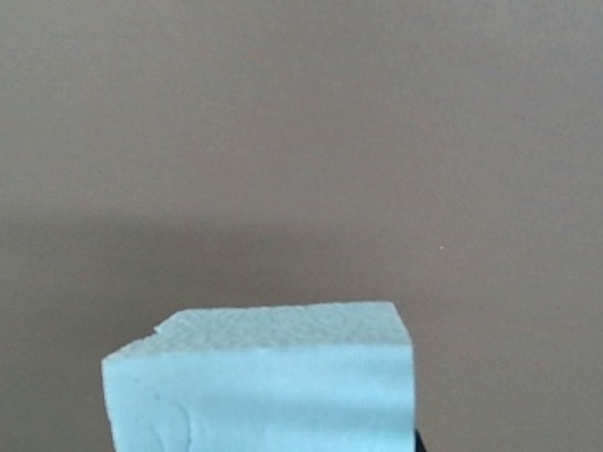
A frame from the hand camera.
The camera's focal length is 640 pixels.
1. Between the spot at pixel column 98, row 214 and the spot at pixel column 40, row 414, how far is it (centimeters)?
approx. 18.6 cm
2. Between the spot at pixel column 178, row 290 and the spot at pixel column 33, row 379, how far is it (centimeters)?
approx. 15.4 cm
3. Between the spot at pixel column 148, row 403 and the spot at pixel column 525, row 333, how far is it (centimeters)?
approx. 38.0 cm
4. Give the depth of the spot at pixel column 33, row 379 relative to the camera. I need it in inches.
approx. 20.9 in
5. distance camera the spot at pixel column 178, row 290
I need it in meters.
approx. 0.493 m
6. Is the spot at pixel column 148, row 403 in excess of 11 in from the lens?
no
